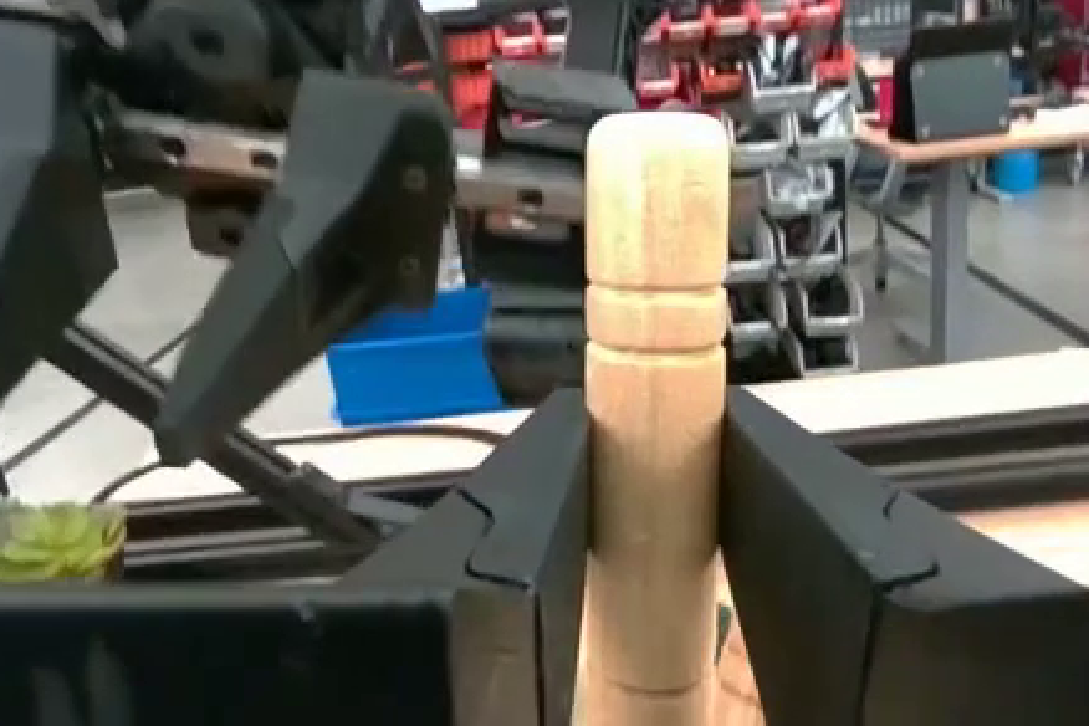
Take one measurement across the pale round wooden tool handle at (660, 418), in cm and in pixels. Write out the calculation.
Physical size: about 1.5 cm
Edge pixels: (592, 418), (719, 419)
Size in pixels = sqrt((719 - 592)^2 + (419 - 418)^2) = 127 px
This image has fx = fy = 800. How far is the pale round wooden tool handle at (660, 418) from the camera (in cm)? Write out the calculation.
Depth = focal length * physical size / size in pixels = 800 * 1.5 / 127 = 9.4 cm
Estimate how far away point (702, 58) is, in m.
2.037
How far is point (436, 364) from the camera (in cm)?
216.0
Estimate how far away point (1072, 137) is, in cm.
188.4
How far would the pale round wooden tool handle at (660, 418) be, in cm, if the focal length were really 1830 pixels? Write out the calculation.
Depth = focal length * physical size / size in pixels = 1830 * 1.5 / 127 = 21.6 cm
